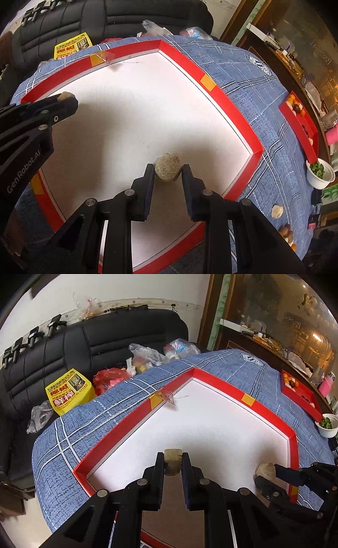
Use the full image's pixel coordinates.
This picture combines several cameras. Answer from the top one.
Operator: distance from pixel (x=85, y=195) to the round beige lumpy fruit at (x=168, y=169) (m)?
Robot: 0.090
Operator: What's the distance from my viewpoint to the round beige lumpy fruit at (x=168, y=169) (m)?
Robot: 0.108
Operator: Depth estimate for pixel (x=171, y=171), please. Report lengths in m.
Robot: 0.107
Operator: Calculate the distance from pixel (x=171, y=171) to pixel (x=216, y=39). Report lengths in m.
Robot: 1.274
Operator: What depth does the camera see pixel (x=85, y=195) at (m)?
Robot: 0.103
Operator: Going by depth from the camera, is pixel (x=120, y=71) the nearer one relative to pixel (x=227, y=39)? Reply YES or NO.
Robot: YES
